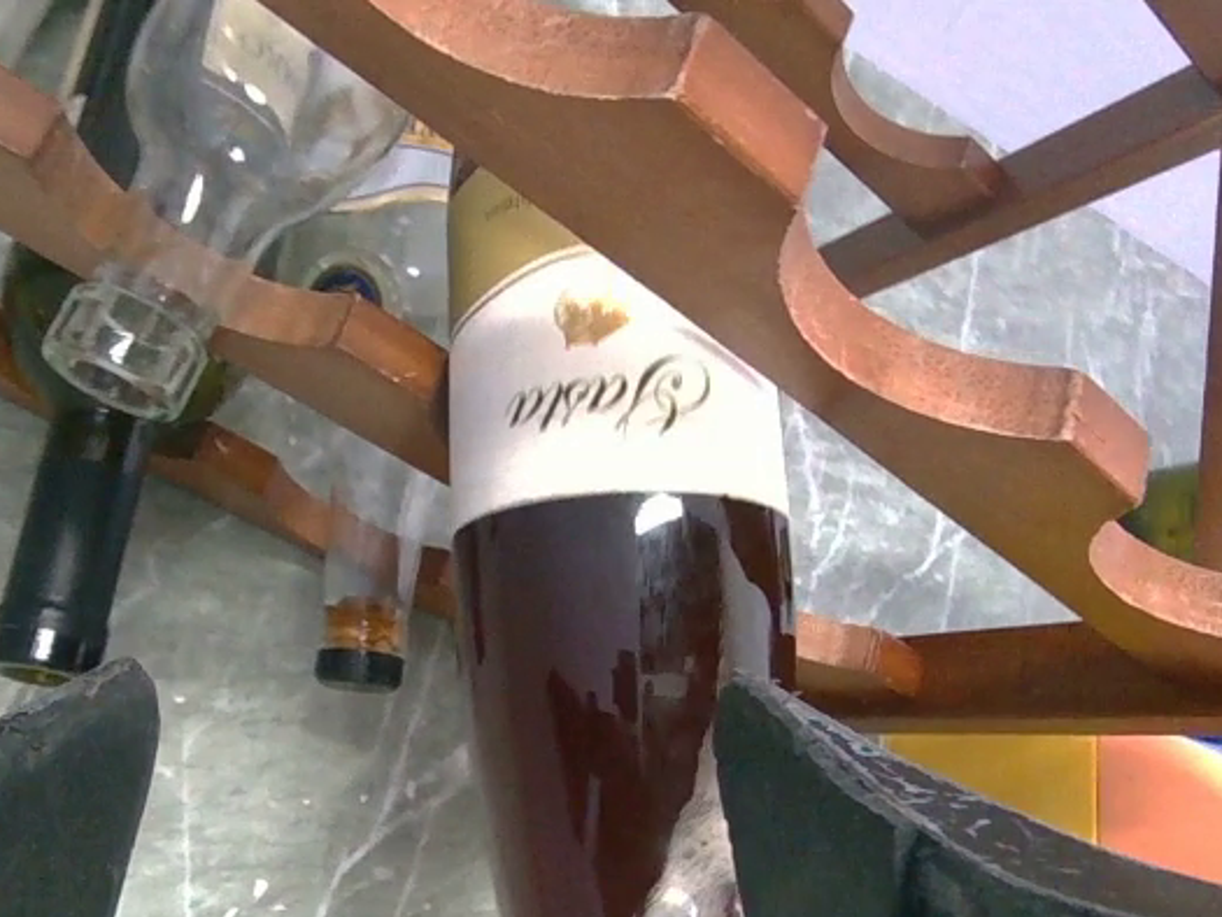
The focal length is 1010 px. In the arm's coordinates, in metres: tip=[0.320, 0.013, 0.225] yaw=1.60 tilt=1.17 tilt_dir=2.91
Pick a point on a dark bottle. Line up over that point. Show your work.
Dark bottle: pixel (47, 622)
Going straight down, the gripper lands at: (108, 728)
Gap right in the picture: about -0.033 m
Gap up in the picture: about 0.024 m
Picture right, in the arm's axes = (cos(yaw), sin(yaw)) = (cos(1.60), sin(1.60)) = (-0.029, 1.000)
Picture up, in the arm's axes = (-sin(yaw), cos(yaw)) = (-1.000, -0.029)
Move = gap right * picture right + gap up * picture up = -0.033 * (-0.029, 1.000) + 0.024 * (-1.000, -0.029) = (-0.023, -0.034) m
Goal = tip + move = (0.320, 0.013) + (-0.023, -0.034) = (0.297, -0.021) m
Length of the move = sqrt((-0.023)^2 + (-0.034)^2) = 0.041 m
Lined up to begin with (within 0.02 m)? 0.041 >= 0.02, so no
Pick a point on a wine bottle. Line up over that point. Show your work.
Wine bottle: pixel (617, 441)
Going straight down, the gripper lands at: (108, 728)
Gap right in the picture: about 0.044 m
Gap up in the picture: about 0.050 m
Picture right, in the arm's axes = (cos(yaw), sin(yaw)) = (cos(1.60), sin(1.60)) = (-0.029, 1.000)
Picture up, in the arm's axes = (-sin(yaw), cos(yaw)) = (-1.000, -0.029)
Move = gap right * picture right + gap up * picture up = 0.044 * (-0.029, 1.000) + 0.050 * (-1.000, -0.029) = (-0.051, 0.043) m
Goal = tip + move = (0.320, 0.013) + (-0.051, 0.043) = (0.269, 0.056) m
Length of the move = sqrt((-0.051)^2 + 0.043^2) = 0.067 m
Lined up to begin with (within 0.02 m)? 0.067 >= 0.02, so no
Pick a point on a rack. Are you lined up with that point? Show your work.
Rack: pixel (1206, 650)
Going straight down, the gripper lands at: (108, 728)
Gap right in the picture: about 0.186 m
Gap up in the picture: about 0.017 m
Picture right, in the arm's axes = (cos(yaw), sin(yaw)) = (cos(1.60), sin(1.60)) = (-0.029, 1.000)
Picture up, in the arm's axes = (-sin(yaw), cos(yaw)) = (-1.000, -0.029)
Move = gap right * picture right + gap up * picture up = 0.186 * (-0.029, 1.000) + 0.017 * (-1.000, -0.029) = (-0.022, 0.186) m
Goal = tip + move = (0.320, 0.013) + (-0.022, 0.186) = (0.298, 0.199) m
Length of the move = sqrt((-0.022)^2 + 0.186^2) = 0.187 m
Lined up (within 0.02 m)? 0.187 >= 0.02, so no
